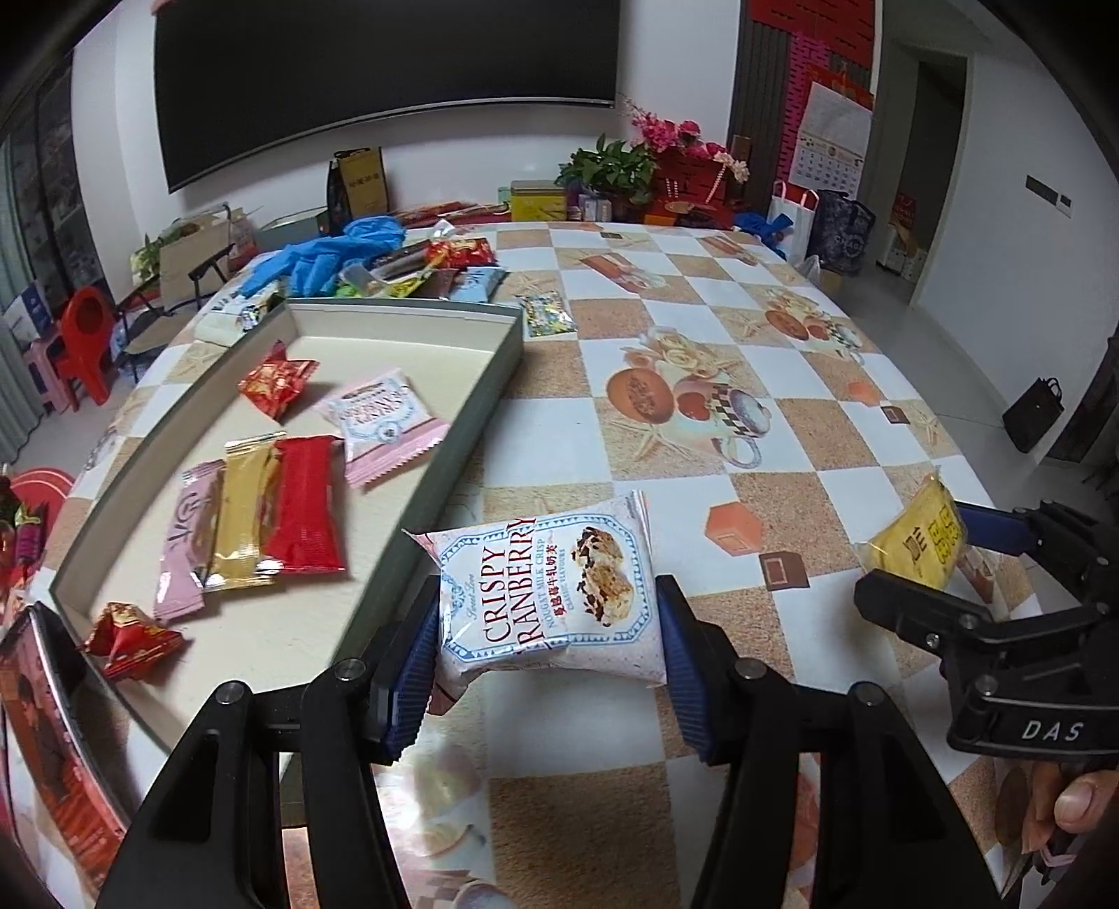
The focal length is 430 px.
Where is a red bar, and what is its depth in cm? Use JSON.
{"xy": [304, 504], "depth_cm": 16.9}
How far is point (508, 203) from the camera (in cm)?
126.0
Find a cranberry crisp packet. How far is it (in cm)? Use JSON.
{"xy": [549, 595], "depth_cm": 10.2}
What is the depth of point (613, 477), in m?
0.212
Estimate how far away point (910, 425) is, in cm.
24.9
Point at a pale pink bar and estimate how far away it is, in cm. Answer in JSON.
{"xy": [185, 546], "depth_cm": 15.0}
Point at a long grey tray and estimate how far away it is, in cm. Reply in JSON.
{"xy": [482, 392], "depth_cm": 21.0}
